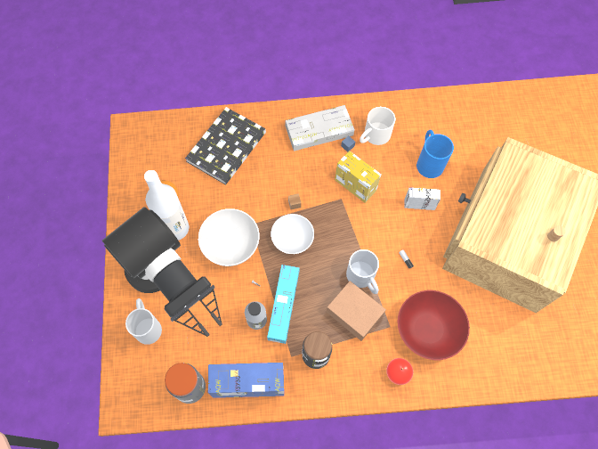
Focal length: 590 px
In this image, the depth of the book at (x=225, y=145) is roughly 5 feet.
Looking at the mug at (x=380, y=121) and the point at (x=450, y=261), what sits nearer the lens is the point at (x=450, y=261).
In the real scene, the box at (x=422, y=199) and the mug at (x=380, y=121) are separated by 1 foot, point to point.
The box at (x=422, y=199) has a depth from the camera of 5 feet.
